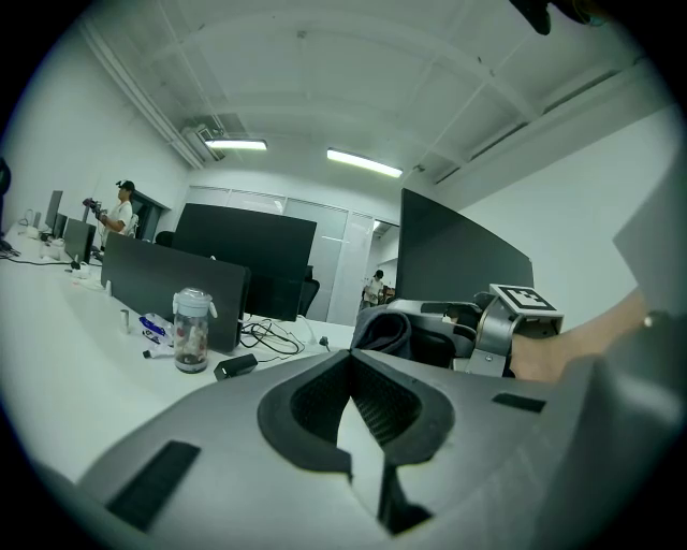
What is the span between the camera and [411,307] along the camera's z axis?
17.9 centimetres

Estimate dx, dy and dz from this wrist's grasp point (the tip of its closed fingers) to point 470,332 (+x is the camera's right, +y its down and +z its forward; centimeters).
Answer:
(11.1, 0.6, 1.7)

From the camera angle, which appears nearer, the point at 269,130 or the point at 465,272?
the point at 465,272

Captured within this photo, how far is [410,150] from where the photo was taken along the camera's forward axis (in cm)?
253.0

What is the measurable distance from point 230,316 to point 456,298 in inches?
21.35

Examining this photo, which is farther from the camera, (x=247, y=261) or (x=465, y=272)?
(x=247, y=261)

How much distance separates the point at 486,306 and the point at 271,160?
3797mm

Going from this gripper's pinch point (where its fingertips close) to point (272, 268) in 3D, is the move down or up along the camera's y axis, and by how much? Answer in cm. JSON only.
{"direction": "up", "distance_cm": 6.3}

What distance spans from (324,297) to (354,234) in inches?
48.45

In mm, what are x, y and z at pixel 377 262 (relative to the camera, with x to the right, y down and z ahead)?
(740, -196, 3800)

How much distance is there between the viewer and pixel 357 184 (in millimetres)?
2952

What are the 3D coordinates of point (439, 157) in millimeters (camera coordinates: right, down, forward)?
(1808, -2202, 2500)

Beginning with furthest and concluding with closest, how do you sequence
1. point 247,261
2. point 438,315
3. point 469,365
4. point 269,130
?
point 269,130 → point 247,261 → point 438,315 → point 469,365

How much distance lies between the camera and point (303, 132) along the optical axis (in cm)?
249.6

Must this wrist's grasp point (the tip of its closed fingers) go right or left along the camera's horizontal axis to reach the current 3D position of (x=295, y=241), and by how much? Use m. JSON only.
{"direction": "left", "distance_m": 0.190}

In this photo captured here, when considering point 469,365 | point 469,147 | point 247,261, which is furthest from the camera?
point 469,147

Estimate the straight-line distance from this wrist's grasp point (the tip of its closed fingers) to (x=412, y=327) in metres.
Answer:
0.089

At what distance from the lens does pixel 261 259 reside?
53.5 centimetres

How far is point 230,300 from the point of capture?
0.377 meters

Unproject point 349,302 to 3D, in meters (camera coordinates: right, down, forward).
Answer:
(0.056, 0.551, 2.782)

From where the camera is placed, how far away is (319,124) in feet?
7.431

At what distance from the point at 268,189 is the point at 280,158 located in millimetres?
740

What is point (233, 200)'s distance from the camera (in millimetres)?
2582

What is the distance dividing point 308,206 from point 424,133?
2394mm

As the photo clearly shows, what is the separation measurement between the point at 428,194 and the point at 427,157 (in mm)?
831

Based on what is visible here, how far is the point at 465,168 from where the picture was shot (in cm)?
227.4
